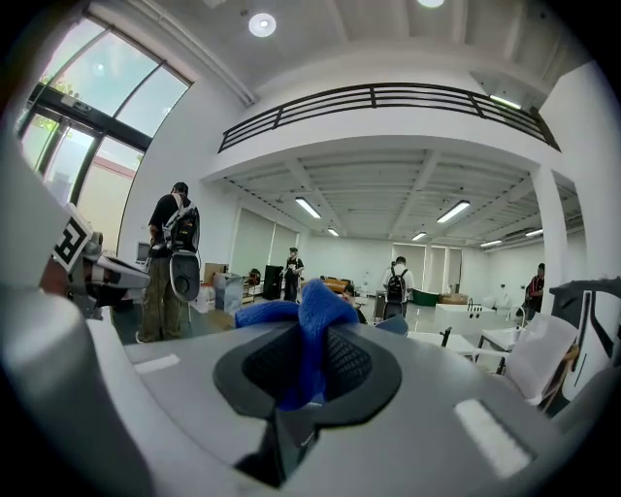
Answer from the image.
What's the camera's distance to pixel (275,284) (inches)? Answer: 171.7 in.
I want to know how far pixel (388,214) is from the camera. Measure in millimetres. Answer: 3656 mm, roughly.
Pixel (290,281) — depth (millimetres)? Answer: Close to 3918 mm.
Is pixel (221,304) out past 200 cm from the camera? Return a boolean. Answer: True
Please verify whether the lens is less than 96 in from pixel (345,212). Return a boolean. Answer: False
